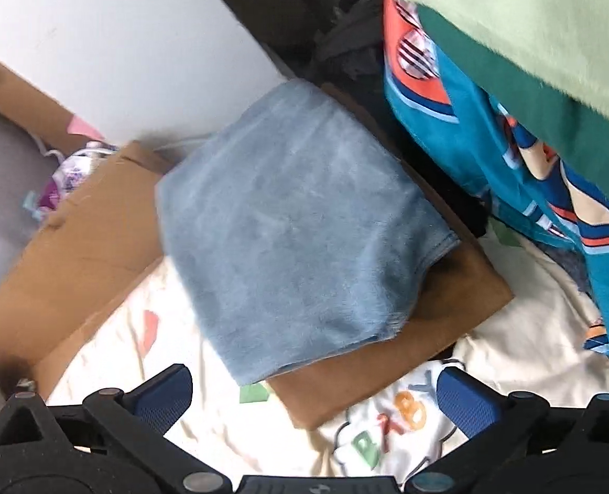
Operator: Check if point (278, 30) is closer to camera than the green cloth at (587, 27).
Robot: nope
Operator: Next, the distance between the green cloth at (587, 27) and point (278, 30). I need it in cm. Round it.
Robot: Looks like 70 centimetres.
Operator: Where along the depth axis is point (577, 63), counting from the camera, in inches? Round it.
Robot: Point (577, 63) sits about 5 inches away.
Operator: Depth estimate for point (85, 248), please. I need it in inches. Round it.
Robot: Estimated at 23 inches.
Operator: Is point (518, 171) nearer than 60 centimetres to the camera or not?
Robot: yep
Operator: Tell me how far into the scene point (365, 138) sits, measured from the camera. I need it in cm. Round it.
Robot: Maybe 40 centimetres.
